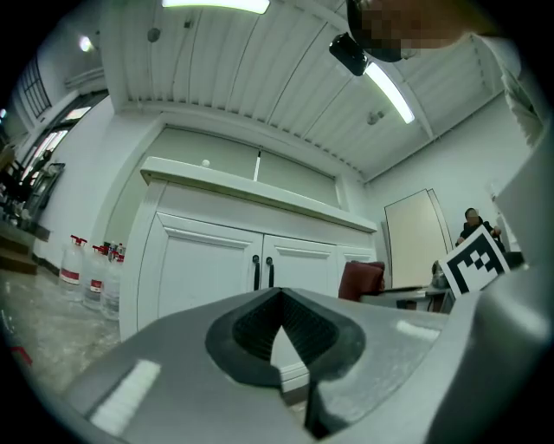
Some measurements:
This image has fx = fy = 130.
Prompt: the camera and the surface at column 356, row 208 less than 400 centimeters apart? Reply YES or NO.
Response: YES

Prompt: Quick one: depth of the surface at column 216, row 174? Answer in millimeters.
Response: 328 millimeters

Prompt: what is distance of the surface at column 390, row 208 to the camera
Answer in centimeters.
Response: 206.6 centimeters

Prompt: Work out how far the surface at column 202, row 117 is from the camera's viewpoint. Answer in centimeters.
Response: 159.1 centimeters

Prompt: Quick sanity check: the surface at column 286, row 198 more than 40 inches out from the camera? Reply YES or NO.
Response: NO

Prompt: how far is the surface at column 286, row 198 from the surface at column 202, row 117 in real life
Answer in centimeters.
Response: 236.3 centimeters

